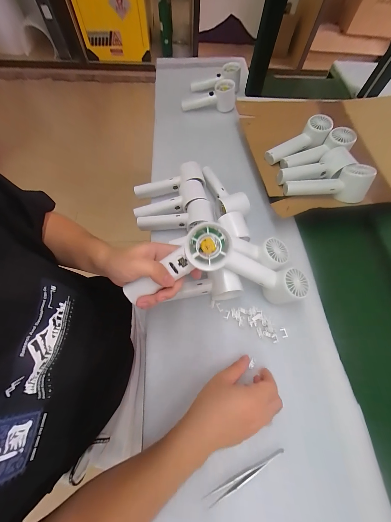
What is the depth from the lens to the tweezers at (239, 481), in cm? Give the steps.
Opposite edges: (206, 498), (280, 448)
Physical span across the view ≈ 12.3 cm
Span in the image = √((280 − 206)² + (498 − 448)²) = 89 px
Focal length ≈ 200 px
Distance = focal length × physical span ÷ span in the image = 200 × 12.3 ÷ 89 = 27.6 cm
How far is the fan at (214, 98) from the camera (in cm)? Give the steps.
Opposite edges: (181, 102), (235, 104)
Physical span across the view ≈ 17.0 cm
Span in the image = √((235 − 181)² + (104 − 102)²) = 54 px
Distance = focal length × physical span ÷ span in the image = 200 × 17.0 ÷ 54 = 63.0 cm
